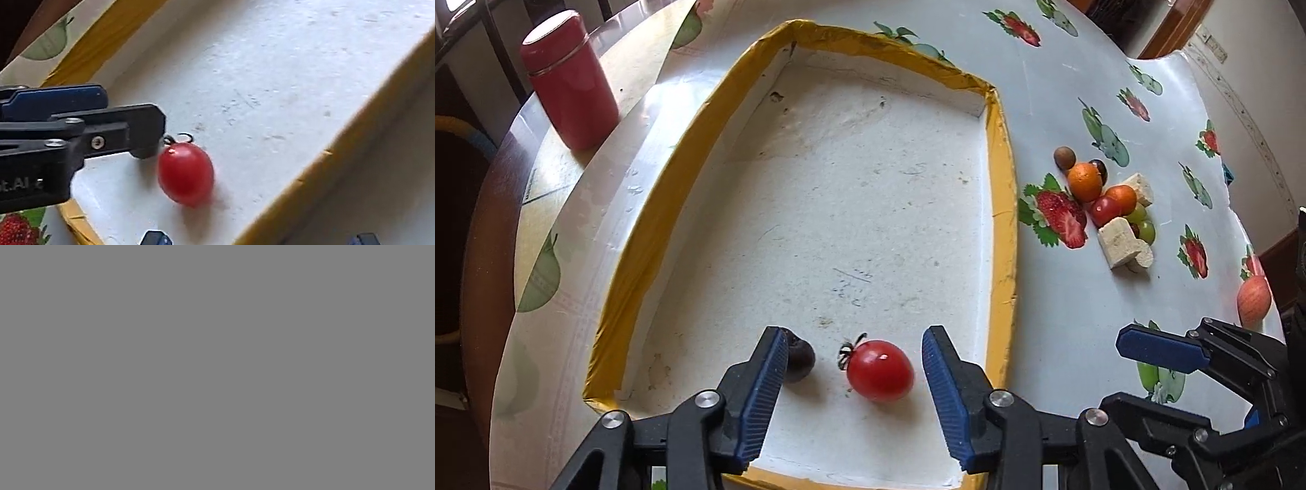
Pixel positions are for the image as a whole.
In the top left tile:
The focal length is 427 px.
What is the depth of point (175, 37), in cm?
30.4
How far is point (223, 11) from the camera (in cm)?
30.0
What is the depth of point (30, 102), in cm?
18.9
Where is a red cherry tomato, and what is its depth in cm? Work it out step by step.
Position in the image: (186, 173)
Edges: (156, 171), (214, 171)
Size in pixels = 214 - 156 = 58 px
Real size ~ 3.0 cm
Depth = focal length * real size / size in pixels = 427 * 3.0 / 58 = 22.1 cm
